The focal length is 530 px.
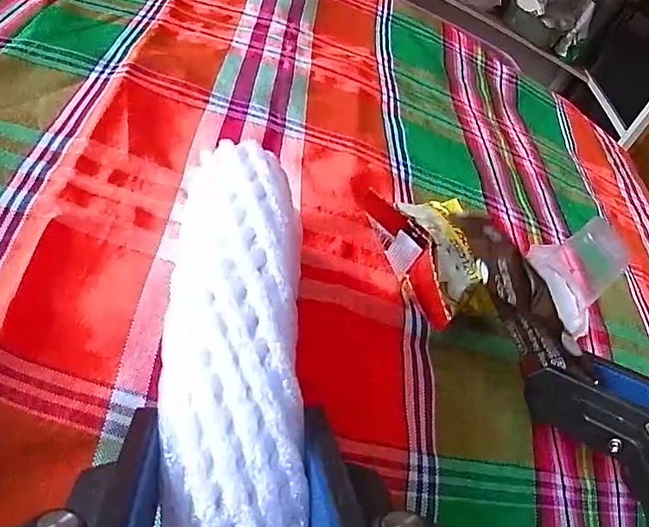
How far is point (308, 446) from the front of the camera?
0.10 m

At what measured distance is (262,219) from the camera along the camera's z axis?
0.430 feet

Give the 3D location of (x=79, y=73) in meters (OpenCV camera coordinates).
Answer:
(-0.097, -0.079, 0.191)

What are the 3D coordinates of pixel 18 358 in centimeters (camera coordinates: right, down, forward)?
(-7.4, 2.3, 11.3)

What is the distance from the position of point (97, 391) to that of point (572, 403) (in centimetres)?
14.1

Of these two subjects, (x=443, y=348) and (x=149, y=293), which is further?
(x=443, y=348)

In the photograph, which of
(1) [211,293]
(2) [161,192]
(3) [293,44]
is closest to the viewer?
(1) [211,293]

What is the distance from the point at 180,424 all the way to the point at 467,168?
0.21 meters

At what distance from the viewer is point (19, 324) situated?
118 mm

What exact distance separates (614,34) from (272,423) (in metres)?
1.41

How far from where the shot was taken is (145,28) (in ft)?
0.76

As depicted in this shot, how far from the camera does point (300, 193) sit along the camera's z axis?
19.4cm

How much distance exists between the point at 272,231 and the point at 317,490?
0.06m

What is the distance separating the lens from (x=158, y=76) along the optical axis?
20.8 centimetres

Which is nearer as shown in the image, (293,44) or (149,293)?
(149,293)

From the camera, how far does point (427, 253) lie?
159 mm

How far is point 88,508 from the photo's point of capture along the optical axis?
0.08m

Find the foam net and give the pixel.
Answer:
(234,347)
